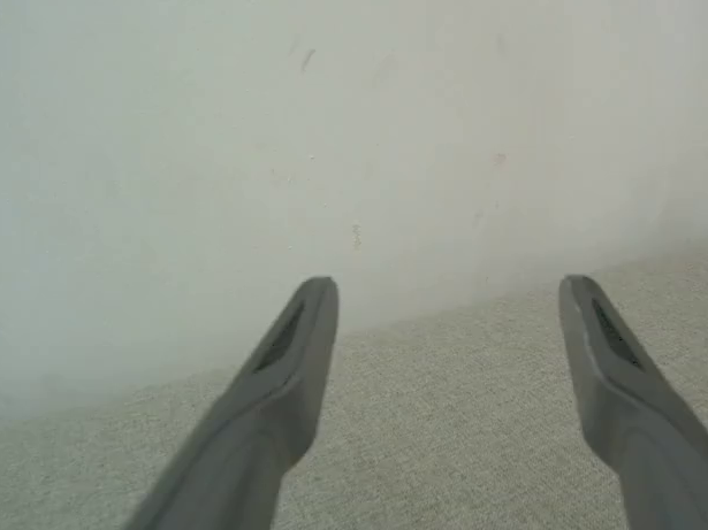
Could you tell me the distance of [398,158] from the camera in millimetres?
431

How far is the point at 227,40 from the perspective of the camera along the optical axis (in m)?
0.36

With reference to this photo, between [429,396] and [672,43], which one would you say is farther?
[672,43]

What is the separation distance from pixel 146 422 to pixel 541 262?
390mm

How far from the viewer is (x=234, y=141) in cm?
39.0

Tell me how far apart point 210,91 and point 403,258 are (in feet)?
0.63

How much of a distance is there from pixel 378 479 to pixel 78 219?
0.28m

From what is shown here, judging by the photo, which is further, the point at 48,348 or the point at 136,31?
the point at 48,348

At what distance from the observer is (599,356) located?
0.08 metres

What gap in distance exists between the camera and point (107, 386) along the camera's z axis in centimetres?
44.2

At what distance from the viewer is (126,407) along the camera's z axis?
24.8cm

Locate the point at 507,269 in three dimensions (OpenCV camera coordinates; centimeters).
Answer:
(14.2, 0.4, 51.5)

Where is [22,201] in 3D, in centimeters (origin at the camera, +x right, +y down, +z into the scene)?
(-19.0, -3.8, 37.1)

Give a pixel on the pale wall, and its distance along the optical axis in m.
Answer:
(311, 44), 0.376 m

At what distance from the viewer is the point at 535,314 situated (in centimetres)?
28.6

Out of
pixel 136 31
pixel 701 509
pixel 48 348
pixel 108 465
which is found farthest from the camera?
pixel 48 348

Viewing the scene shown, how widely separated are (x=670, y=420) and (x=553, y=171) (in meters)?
0.45

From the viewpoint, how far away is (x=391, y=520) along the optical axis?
0.18 m
